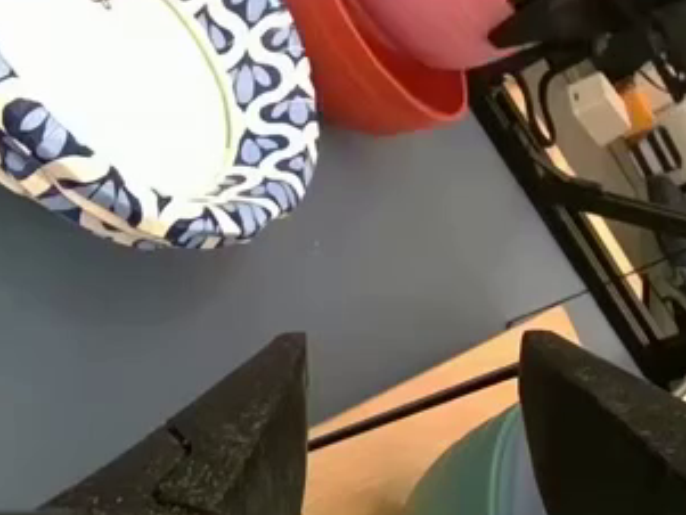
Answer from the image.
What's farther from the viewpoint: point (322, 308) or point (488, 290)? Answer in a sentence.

Out of point (322, 308) and point (488, 290), the one further from the camera is point (488, 290).

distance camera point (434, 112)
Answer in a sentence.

Measured from the camera, point (434, 112) is 45.8 cm away.

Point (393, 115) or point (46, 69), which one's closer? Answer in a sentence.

Of point (393, 115) and point (46, 69), the one nearer the lens is point (46, 69).

